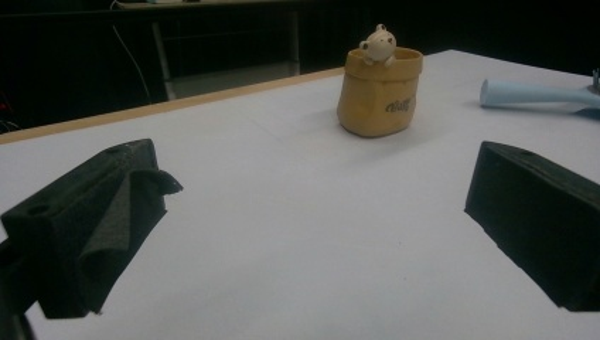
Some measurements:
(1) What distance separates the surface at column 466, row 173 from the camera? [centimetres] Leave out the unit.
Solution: 36.7
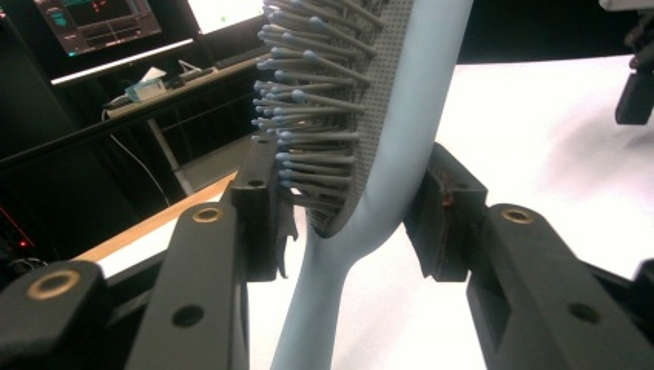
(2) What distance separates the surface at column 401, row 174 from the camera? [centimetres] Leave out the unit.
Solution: 8.9
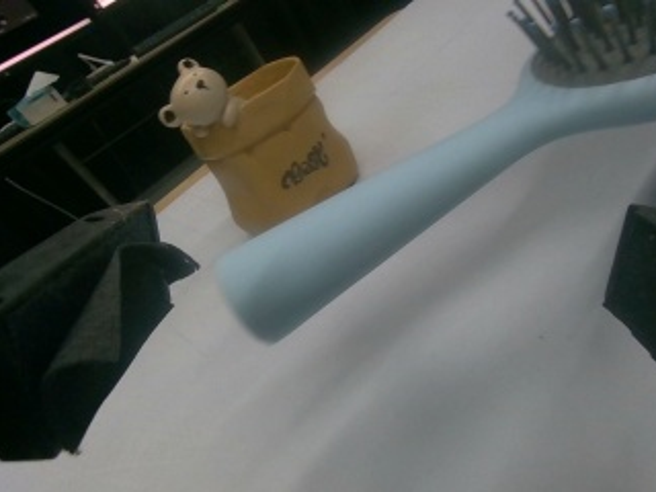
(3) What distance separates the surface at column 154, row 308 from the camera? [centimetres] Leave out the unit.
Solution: 9.0
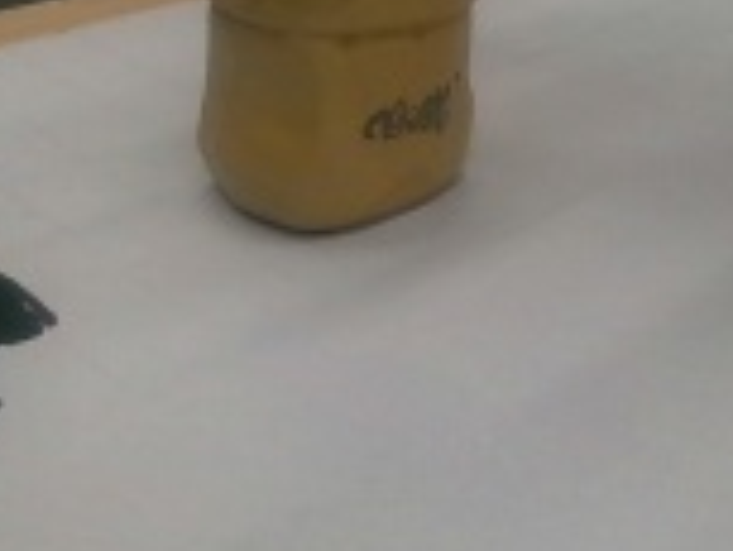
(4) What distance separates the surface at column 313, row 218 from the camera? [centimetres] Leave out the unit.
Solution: 40.0
